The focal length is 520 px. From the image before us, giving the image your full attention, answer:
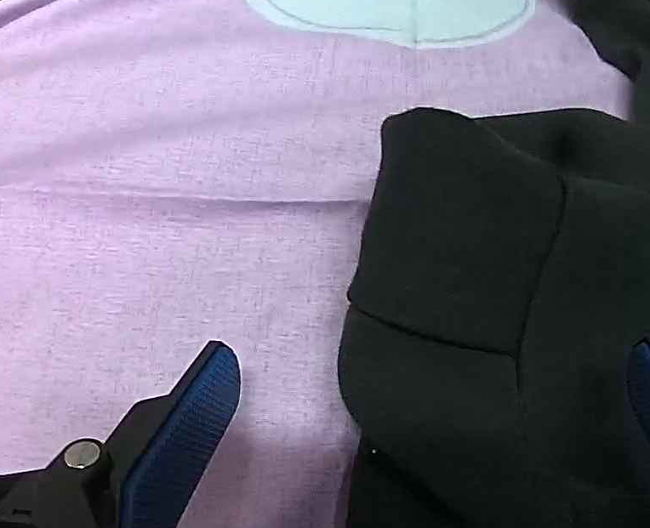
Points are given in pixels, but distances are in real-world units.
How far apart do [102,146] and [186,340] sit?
0.272 feet

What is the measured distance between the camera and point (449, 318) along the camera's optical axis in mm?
117

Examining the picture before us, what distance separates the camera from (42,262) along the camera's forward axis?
0.150 m

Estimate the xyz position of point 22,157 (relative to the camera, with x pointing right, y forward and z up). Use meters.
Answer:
(-0.116, 0.171, 0.035)

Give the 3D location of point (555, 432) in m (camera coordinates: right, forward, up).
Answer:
(0.050, 0.106, -0.039)

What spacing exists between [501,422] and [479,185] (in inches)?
2.21

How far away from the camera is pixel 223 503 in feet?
0.383

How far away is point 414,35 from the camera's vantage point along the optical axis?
0.722 ft

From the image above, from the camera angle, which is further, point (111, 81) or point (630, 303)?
point (111, 81)

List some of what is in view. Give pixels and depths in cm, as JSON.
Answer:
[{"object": "black jacket", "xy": [561, 304], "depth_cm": 11.7}, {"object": "purple bedsheet", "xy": [135, 152], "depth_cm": 17.4}]

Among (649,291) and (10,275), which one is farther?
(10,275)

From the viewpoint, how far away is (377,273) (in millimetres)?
122

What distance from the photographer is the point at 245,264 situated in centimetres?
15.3

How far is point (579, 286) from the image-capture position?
0.385 ft

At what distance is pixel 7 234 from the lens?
155 mm

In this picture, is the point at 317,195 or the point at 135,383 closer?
the point at 135,383

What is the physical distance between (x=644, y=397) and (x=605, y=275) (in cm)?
3.6

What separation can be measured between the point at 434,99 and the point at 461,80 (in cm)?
2.0
